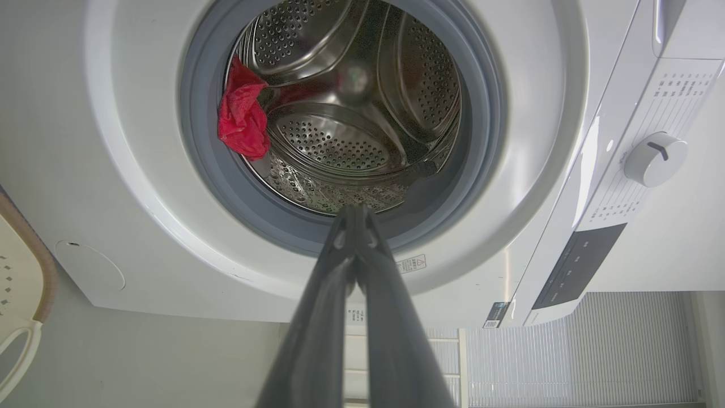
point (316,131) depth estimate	0.699 m
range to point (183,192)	0.349 m
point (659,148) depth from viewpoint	0.268 m
